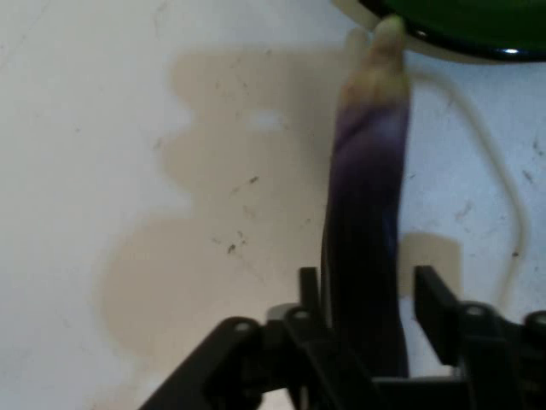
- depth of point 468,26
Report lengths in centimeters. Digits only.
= 22.1
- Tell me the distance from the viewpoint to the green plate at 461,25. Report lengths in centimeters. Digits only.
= 22.1
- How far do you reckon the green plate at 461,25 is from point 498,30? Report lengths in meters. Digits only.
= 0.015
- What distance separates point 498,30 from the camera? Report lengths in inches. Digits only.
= 8.6
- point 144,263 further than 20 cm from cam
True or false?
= true
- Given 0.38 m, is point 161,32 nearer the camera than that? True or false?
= true
